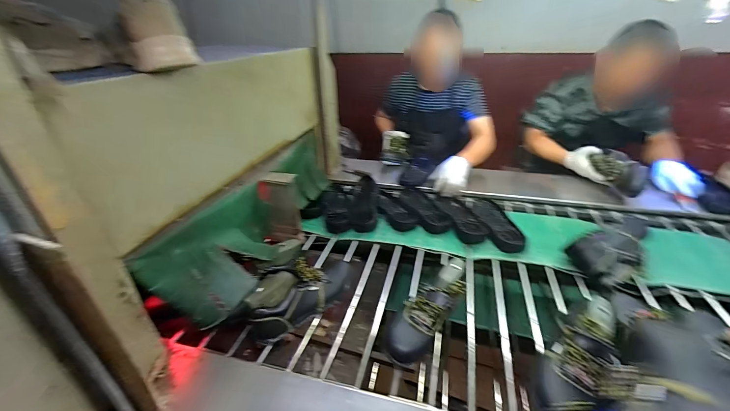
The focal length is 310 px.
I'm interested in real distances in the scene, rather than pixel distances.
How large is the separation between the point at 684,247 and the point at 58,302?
1.443 meters

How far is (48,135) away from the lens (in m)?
0.405

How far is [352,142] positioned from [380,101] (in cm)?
25.9

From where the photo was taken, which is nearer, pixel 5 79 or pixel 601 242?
pixel 5 79

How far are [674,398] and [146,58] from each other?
2.871 ft

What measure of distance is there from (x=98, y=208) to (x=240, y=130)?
386 mm

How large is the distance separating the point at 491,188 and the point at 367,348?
1092 mm

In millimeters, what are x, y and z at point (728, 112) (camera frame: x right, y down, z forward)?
(2219, -569, 1897)

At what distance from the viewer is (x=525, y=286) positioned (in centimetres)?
79.3

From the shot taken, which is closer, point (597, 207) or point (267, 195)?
point (267, 195)

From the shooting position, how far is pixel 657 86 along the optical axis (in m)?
1.200

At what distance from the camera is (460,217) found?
1010 mm

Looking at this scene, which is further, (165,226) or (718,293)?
(718,293)

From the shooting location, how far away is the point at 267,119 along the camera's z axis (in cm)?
90.4

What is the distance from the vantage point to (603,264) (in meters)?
0.775

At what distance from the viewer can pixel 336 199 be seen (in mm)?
1144

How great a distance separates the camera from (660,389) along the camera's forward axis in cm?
34.5

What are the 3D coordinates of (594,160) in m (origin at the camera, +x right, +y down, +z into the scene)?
(0.837, -0.166, 1.132)

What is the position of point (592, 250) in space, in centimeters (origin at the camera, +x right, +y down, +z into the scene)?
(57.9, 11.4, 79.0)

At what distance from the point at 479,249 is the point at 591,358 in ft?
1.340

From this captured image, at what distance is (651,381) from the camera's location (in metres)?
0.355

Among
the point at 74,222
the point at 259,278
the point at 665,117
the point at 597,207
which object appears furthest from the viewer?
the point at 665,117

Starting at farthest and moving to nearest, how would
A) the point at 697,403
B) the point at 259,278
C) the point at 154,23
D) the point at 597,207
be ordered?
the point at 597,207 > the point at 259,278 > the point at 154,23 > the point at 697,403
